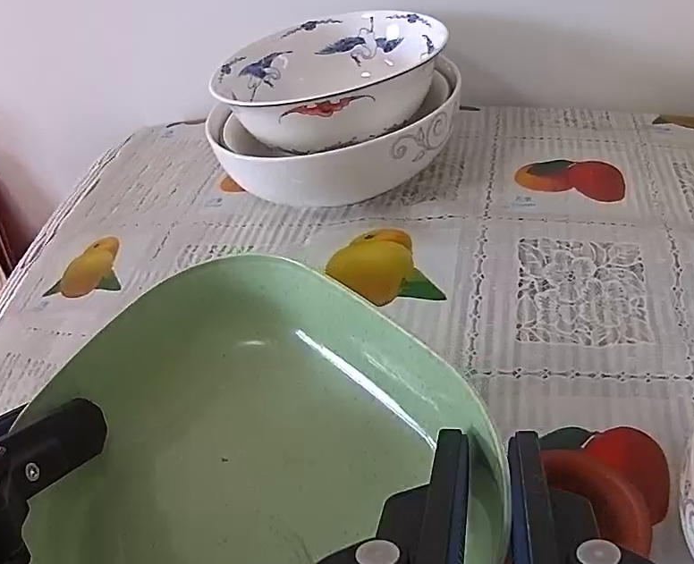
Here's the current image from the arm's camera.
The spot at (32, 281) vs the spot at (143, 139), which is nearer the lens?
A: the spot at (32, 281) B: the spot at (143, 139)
A
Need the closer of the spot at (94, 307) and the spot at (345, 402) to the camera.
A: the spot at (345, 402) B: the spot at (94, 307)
A
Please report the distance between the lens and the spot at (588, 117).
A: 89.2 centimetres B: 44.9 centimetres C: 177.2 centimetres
B
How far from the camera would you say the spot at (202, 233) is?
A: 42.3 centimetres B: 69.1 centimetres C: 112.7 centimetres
A
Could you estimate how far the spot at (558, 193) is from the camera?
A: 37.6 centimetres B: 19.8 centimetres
A
